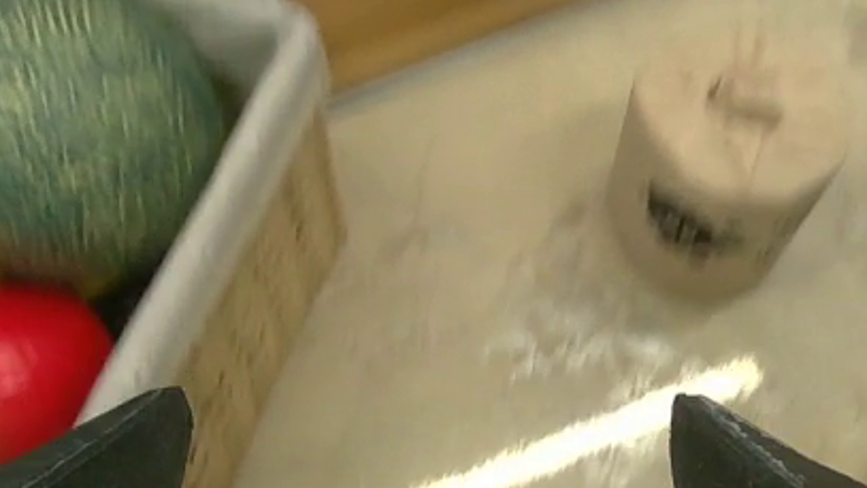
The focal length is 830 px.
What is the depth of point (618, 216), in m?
0.473
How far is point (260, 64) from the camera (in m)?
0.351
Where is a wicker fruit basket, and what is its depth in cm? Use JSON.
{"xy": [237, 252], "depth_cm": 31.3}
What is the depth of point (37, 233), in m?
0.294
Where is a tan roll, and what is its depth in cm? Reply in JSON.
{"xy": [735, 135], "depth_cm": 39.0}
